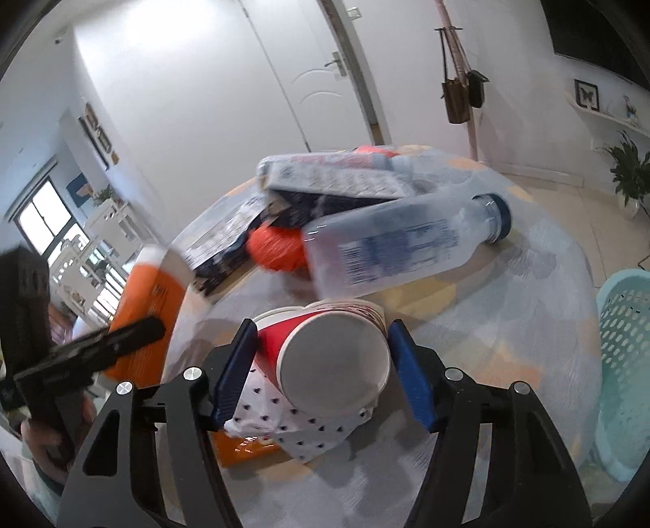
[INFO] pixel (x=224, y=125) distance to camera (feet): 5.2
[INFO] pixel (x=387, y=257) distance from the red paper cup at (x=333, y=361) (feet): 0.2
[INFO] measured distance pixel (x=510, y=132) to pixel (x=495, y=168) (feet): 1.0
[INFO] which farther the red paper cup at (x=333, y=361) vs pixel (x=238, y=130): pixel (x=238, y=130)
